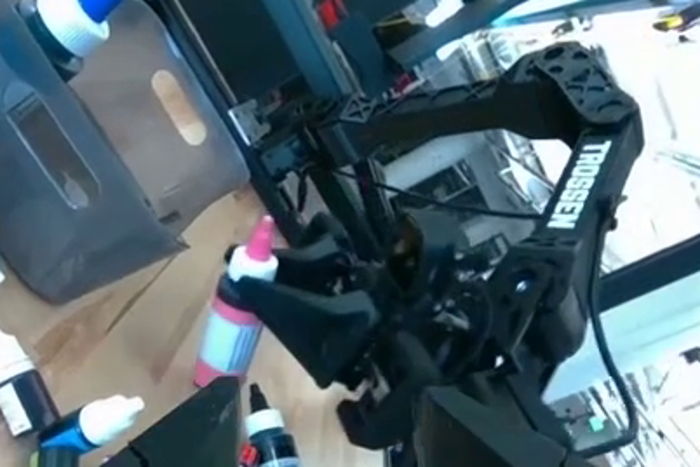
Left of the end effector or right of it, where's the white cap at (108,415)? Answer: I'm going with left.
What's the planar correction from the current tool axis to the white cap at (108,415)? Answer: Move 7.0 cm to the left and 4.6 cm down.
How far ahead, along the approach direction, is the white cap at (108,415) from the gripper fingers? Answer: That'd be 7.2 cm.
